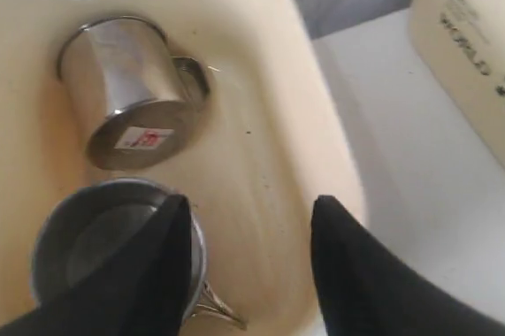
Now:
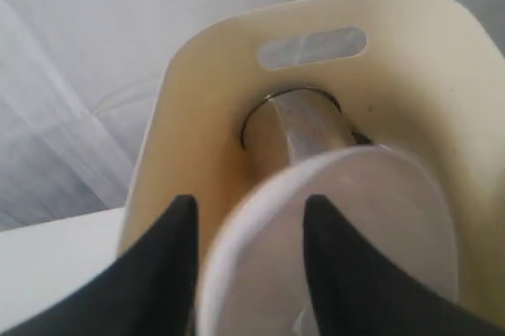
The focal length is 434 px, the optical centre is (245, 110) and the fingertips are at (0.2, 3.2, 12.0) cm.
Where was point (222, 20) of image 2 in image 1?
out of view
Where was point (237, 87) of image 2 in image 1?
[43, 20]
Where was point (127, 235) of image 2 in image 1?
out of view
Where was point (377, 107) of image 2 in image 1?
[200, 30]
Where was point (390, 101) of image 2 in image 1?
[210, 24]
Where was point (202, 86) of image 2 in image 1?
out of view
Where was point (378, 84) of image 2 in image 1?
[196, 7]
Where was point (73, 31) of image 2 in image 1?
out of view
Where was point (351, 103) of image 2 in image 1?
[175, 27]
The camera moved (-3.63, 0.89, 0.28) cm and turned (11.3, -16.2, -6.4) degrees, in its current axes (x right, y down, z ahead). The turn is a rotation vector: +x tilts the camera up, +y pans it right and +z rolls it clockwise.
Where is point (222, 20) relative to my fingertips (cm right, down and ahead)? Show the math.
Match in image 1: out of view, so can't triangulate
Depth by eye ≈ 28.5 cm
Right of the camera = (x - centre x) × depth / focal length = (222 - 245) × 28.5 / 434 = -1.5 cm
Down from the camera = (y - centre y) × depth / focal length = (20 - 110) × 28.5 / 434 = -5.9 cm
From the fingertips = (right, down, depth) - fingertips = (-1.5, -5.9, 28.5) - (0.2, 3.2, 12.0) = (-1.7, -9.1, 16.5) cm
Would closing now pinch that exact spot? no
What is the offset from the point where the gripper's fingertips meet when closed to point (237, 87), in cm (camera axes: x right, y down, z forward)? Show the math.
Match in image 1: (43, 20)
Lens distortion: small
Corrected for the turn = (43, 20) rotated by (-11.3, 16.2, 6.4) degrees = (186, 98)
Disparity in x = 186 - 237 = -51 px
Pixels from centre = 186 - 245 = -59 px
Depth = (focal length × move right - pixels from centre × move ahead) / disparity = (434 × (-3.63) - (-59) × 0.28) / (-51) = (-1575.42 - (-16.52)) / (-51) = -1558.9 / (-51) = 30.6 cm
Right of the camera = (x - centre x) × depth / focal length = (237 - 245) × 30.6 / 434 = -0.6 cm
Down from the camera = (y - centre y) × depth / focal length = (87 - 110) × 30.6 / 434 = -1.6 cm
From the fingertips = (right, down, depth) - fingertips = (-0.6, -1.6, 30.6) - (0.2, 3.2, 12.0) = (-0.8, -4.8, 18.6) cm
Would closing now pinch that exact spot? no
